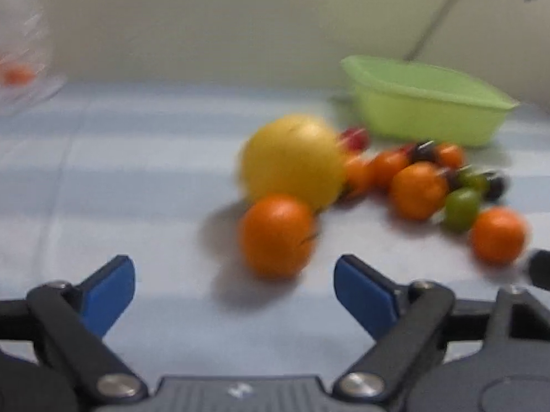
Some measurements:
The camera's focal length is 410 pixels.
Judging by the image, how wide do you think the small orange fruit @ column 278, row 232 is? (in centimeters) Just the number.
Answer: 4.1
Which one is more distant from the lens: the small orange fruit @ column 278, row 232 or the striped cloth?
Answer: striped cloth
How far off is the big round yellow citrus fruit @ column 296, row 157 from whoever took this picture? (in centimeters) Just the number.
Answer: 23.3
